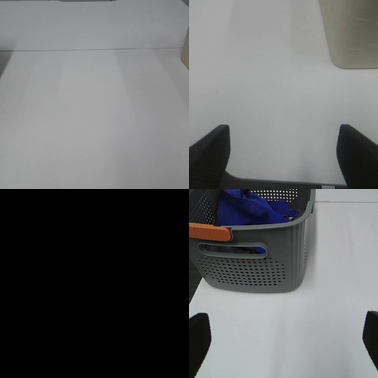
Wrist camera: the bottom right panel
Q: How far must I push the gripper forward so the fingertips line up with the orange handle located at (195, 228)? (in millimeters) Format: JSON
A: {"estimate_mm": 204}
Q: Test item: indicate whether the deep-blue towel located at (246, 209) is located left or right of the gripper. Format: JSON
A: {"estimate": "left"}
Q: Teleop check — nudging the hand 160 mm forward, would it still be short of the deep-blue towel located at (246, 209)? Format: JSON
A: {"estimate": true}
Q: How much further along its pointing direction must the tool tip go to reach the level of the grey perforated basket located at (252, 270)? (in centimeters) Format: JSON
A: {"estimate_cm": 25.3}
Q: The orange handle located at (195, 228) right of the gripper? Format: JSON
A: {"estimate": false}
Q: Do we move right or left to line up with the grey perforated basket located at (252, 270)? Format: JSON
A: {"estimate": "left"}
